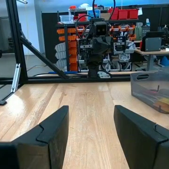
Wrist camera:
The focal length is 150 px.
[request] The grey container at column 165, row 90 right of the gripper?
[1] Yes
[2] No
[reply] 1
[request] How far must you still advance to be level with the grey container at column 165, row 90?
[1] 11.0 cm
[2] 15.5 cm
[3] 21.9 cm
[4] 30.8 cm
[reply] 4
